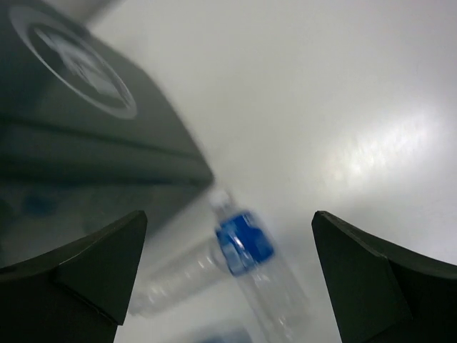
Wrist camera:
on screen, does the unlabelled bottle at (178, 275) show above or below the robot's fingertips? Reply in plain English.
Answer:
The unlabelled bottle at (178, 275) appears below the robot's fingertips in the shot.
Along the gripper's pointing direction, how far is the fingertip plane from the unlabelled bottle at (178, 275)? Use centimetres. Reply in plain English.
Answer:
The forward offset of the unlabelled bottle at (178, 275) from the gripper's fingertips along the tool axis is 9.6 cm.
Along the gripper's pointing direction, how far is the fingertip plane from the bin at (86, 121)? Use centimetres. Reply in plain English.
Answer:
The forward offset of the bin at (86, 121) from the gripper's fingertips along the tool axis is 10.5 cm.
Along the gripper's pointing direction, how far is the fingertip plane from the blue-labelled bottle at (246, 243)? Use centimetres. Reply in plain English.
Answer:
The forward offset of the blue-labelled bottle at (246, 243) from the gripper's fingertips along the tool axis is 8.9 cm.
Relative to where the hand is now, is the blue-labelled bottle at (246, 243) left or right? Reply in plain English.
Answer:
With respect to the fingers, the blue-labelled bottle at (246, 243) is located on the right.
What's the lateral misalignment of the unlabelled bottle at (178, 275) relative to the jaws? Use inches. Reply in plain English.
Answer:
The side-to-side move that centers the gripper on the unlabelled bottle at (178, 275) is 3.4 in left.
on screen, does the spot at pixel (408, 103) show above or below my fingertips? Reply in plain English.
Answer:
The spot at pixel (408, 103) appears above the fingertips in the photo.
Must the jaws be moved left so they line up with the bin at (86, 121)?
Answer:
yes
